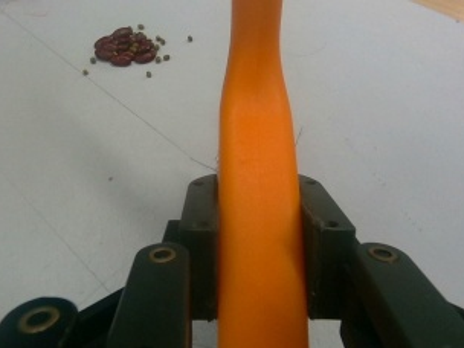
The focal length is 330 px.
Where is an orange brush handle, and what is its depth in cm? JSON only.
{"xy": [261, 292], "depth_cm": 7.9}
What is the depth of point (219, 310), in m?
0.081
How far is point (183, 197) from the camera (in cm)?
20.6
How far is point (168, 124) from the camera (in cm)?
23.8
